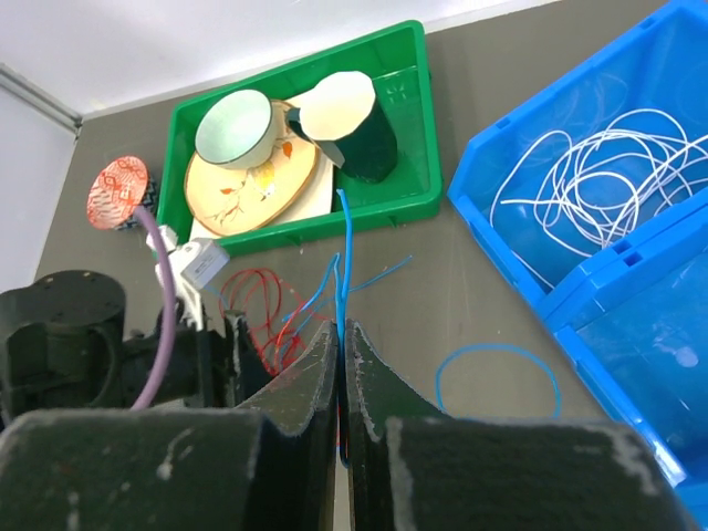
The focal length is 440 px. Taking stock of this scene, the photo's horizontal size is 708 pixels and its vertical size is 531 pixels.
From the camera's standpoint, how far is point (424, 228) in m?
0.485

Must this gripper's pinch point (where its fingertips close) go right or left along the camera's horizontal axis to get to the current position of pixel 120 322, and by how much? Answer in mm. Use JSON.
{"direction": "left", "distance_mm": 149}

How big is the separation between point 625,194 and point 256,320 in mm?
421

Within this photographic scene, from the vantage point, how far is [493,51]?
52.6cm

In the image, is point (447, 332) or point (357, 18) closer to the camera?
point (447, 332)

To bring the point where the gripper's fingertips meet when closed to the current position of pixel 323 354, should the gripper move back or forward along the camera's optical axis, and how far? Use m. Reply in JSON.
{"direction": "back", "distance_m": 0.040}

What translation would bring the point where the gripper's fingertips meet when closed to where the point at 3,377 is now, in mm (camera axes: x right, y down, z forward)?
(-201, 43, 101)

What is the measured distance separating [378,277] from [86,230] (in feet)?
1.731

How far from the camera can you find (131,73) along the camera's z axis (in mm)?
739

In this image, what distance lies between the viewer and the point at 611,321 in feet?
1.258

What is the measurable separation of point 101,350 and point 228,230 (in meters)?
0.292

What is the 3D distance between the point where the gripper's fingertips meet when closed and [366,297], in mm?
336

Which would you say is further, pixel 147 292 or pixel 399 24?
pixel 147 292

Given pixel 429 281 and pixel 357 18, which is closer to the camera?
pixel 429 281

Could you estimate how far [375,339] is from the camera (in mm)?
466

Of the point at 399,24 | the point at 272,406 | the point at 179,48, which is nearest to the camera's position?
the point at 272,406

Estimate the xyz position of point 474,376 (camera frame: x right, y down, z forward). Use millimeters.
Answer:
(115, 103, 415)

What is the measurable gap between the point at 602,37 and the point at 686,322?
0.325 m

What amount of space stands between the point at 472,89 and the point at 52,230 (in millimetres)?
724

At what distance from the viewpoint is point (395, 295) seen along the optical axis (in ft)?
1.551

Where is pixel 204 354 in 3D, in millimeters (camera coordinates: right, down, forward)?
(-118, 67, 341)

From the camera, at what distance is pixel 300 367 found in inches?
3.93

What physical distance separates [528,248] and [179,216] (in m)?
0.439

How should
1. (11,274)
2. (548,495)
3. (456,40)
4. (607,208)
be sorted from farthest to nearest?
(11,274)
(456,40)
(607,208)
(548,495)

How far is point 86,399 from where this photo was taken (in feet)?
0.952

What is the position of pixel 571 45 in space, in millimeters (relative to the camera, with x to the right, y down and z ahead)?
(248, -254, 488)

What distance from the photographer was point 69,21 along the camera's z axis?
2.126 ft
